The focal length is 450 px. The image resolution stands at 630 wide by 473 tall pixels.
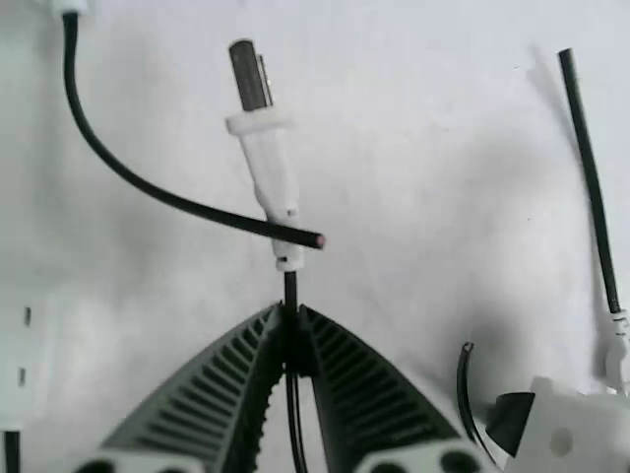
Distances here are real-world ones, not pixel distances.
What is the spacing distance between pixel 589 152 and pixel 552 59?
0.044 metres

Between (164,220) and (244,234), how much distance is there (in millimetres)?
33

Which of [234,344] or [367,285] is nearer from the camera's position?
[234,344]

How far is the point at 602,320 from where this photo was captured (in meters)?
0.214

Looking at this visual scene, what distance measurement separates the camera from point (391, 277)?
202 mm

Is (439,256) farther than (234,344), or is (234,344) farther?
(439,256)

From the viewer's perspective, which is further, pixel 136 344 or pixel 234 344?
pixel 136 344

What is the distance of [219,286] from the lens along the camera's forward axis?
0.625ft

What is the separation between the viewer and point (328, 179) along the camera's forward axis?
18.9cm

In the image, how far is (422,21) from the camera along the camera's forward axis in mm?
184

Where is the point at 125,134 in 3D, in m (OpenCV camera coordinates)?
(-0.070, -0.038, 0.174)

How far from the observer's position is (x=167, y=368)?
7.45 inches

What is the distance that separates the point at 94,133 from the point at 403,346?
0.523 feet

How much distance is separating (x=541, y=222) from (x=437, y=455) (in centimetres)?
15.5

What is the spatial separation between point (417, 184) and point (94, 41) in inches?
5.50

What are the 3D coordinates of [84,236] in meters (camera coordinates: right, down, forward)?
(-0.087, 0.002, 0.177)

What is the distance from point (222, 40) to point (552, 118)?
145 millimetres

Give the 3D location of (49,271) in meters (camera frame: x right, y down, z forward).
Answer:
(-0.100, 0.016, 0.176)

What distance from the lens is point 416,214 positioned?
198 mm

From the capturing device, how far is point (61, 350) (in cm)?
18.0

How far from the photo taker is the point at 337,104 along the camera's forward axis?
0.183 metres
